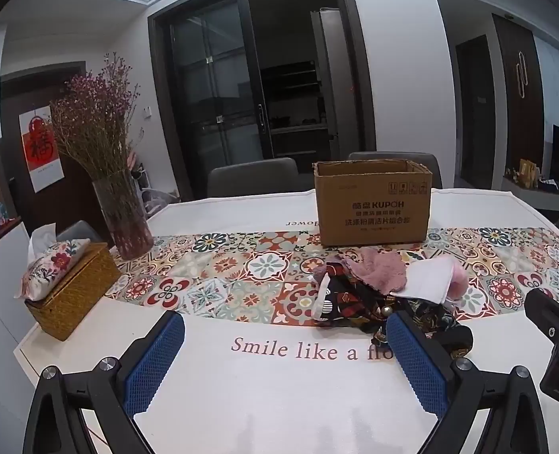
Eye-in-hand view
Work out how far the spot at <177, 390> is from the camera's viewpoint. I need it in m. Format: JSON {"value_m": 0.248}
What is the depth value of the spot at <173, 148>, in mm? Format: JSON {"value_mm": 1798}
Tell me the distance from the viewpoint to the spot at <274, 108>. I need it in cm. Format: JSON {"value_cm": 354.4}
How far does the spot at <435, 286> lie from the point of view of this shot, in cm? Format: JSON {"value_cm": 26.8}
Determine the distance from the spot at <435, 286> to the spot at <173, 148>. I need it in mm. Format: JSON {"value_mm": 2005}
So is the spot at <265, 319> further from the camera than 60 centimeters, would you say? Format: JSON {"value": false}
